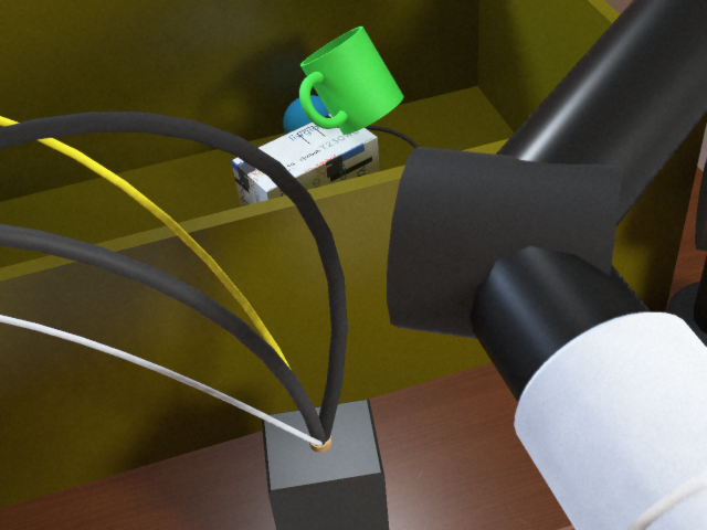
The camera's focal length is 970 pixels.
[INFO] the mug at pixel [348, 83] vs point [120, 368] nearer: point [120, 368]
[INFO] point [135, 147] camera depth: 102.6 cm
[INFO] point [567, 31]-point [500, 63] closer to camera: point [567, 31]
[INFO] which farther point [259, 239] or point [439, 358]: point [439, 358]
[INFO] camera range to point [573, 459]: 30.4 cm
